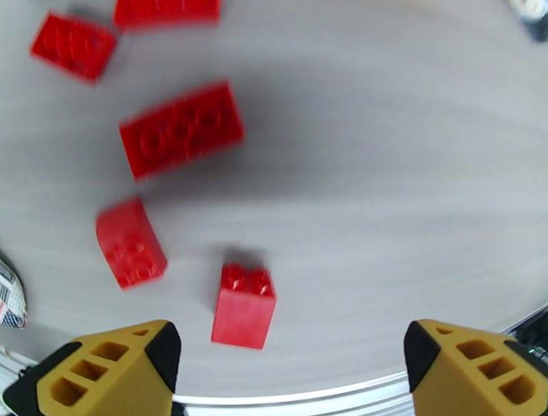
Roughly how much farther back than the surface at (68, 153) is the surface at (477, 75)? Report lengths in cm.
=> About 2.7 centimetres.
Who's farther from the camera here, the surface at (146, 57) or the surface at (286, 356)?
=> The surface at (286, 356).
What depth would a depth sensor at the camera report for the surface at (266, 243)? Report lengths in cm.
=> About 17.9 centimetres.
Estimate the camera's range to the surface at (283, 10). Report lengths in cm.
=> About 15.2 centimetres.
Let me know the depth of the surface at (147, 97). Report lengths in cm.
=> About 15.2 centimetres.
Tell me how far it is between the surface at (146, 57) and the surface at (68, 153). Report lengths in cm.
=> About 7.9 centimetres.
